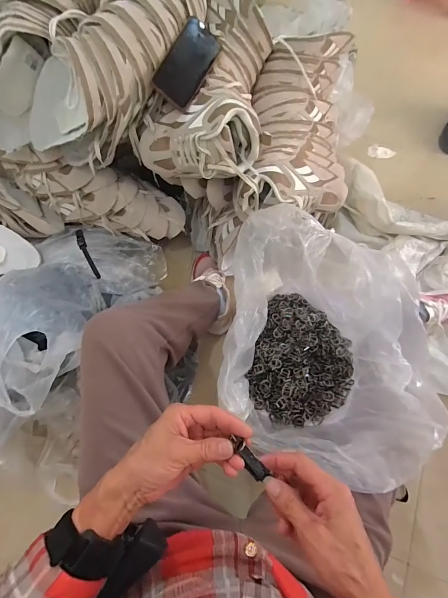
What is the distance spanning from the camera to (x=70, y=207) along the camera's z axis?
2.500ft

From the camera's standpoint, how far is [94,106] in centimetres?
54.8

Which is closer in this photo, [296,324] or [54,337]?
[54,337]

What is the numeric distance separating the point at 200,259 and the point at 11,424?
59.3 centimetres

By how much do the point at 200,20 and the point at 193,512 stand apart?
33.00 inches

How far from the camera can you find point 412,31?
4.147 feet

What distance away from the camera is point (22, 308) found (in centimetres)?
51.4

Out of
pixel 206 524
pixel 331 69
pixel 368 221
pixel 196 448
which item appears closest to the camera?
pixel 196 448

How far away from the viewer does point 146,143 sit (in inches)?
24.44

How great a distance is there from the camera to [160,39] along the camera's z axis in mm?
554

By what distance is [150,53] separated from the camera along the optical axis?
0.55 meters

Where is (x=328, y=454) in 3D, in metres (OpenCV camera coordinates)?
(0.155, 0.233, 0.463)

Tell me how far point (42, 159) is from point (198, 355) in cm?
58.0

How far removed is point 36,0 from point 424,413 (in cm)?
93.4

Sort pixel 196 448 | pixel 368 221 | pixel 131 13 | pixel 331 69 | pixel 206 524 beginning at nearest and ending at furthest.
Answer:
pixel 196 448
pixel 206 524
pixel 131 13
pixel 331 69
pixel 368 221

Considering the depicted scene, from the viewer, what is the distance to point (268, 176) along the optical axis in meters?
0.60

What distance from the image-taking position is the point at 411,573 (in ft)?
2.29

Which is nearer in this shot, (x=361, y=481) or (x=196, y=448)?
(x=196, y=448)

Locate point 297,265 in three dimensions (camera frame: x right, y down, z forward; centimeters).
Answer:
(14.3, -6.6, 60.2)

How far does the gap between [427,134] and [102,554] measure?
4.863 feet

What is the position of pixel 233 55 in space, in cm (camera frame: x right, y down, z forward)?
(1.9, -49.5, 63.1)

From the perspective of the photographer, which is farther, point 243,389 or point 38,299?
point 38,299

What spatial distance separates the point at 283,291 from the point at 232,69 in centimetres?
45.3
